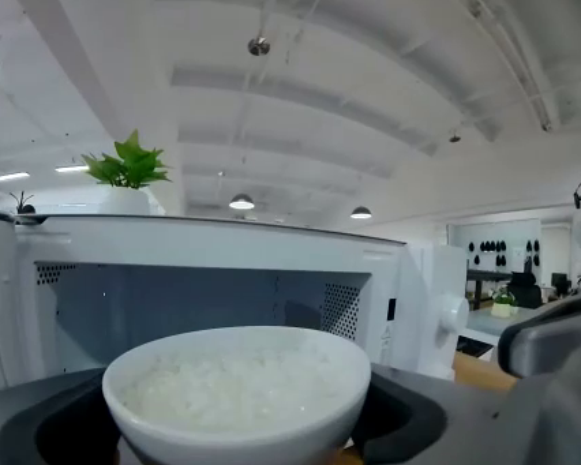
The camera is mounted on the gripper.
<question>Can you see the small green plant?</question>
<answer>Yes.</answer>
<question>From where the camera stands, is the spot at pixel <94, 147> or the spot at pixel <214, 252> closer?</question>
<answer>The spot at pixel <214, 252> is the nearer one.</answer>
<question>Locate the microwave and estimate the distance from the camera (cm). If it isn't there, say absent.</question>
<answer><206, 289>, 35 centimeters</answer>
